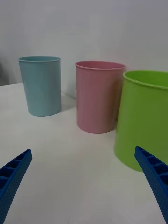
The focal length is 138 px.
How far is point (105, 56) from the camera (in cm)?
52.2
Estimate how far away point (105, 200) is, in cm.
27.9
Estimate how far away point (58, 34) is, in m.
0.68
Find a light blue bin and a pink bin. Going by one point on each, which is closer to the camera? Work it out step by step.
Light blue bin: pixel (41, 86), depth ≈ 51.4 cm
Pink bin: pixel (98, 101), depth ≈ 42.2 cm
Depths: 42.2 < 51.4
Closer: pink bin
